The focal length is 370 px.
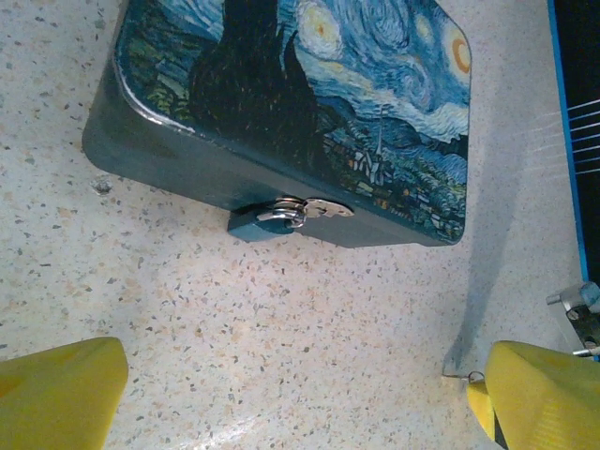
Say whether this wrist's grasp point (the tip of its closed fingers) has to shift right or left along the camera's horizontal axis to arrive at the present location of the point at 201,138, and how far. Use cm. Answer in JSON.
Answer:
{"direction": "left", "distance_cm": 3.0}

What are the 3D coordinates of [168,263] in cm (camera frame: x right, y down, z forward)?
(-6.1, 1.8, 16.8)

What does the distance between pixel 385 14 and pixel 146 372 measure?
0.191m

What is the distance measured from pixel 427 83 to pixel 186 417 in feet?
0.643

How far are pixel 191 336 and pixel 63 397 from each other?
0.101 metres

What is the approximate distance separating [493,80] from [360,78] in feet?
1.140

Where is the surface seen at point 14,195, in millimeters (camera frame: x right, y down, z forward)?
(-107, -11, 135)

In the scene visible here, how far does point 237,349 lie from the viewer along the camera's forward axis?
7.27 inches

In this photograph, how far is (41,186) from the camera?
0.459 feet

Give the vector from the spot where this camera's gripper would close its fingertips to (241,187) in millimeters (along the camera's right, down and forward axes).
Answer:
(-25, -49, 52)

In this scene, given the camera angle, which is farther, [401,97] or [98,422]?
[401,97]

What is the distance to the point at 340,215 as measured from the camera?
157 millimetres

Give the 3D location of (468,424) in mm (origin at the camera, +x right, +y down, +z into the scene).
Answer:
(145, 172, 311)

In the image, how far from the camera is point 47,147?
14.3cm

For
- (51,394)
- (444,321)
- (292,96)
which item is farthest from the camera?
(444,321)

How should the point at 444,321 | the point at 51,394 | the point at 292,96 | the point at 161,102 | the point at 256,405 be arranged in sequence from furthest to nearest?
the point at 444,321 > the point at 256,405 > the point at 292,96 > the point at 161,102 > the point at 51,394

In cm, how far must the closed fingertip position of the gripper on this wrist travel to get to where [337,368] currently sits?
14.5

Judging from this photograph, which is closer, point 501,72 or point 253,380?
point 253,380

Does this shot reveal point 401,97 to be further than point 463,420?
No

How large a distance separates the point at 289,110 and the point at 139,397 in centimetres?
13.3

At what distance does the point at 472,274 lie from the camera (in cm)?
33.9

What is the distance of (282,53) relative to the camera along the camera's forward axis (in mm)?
124

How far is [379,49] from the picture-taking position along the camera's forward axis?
6.23 inches

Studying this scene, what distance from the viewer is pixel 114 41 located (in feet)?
0.308

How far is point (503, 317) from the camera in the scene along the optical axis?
372 mm

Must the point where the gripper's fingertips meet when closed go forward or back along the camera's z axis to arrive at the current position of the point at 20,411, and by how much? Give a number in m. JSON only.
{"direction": "back", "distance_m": 0.032}

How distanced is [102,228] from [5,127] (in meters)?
0.050
